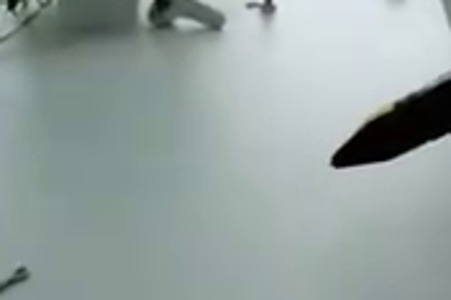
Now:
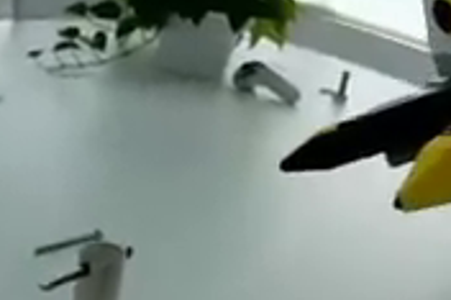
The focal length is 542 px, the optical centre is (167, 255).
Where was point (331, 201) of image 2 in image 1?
[292, 136]
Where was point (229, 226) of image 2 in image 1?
[180, 208]
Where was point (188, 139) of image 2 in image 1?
[111, 104]
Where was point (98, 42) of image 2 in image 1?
out of view
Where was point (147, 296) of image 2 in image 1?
out of view
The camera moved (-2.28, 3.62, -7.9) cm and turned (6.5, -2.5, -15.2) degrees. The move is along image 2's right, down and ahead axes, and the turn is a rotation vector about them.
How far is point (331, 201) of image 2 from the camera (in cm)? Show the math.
Match in image 1: (292, 136)
Lens distortion: too large to triangulate
Depth by eye ≈ 51.9 cm
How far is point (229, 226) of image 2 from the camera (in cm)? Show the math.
Match in image 1: (180, 208)
Lens distortion: small
Without the rotation = (180, 208) rotated by (-6.5, 2.5, 15.2) degrees = (207, 277)
Parallax in y = 277 - 226 = 51 px
Pixels from centre = 277 - 255 = 22 px
Depth = (focal length · move down - pixels from centre · move ahead) / parallax = (542 · 3.62 - 22 · (-7.9)) / 51 = (1962.04 - (-173.8)) / 51 = 2135.84 / 51 = 41.9 cm
